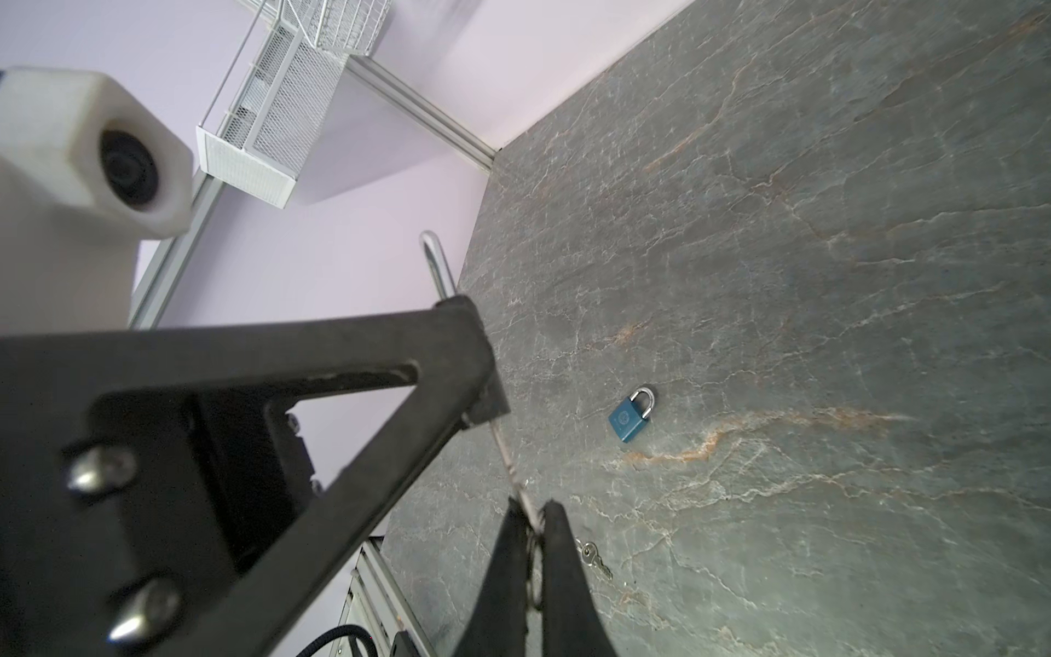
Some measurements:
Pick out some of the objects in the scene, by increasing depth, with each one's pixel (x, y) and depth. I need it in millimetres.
silver key: [590, 555], 291 mm
blue padlock: [626, 420], 291 mm
white wire basket: [260, 147], 437 mm

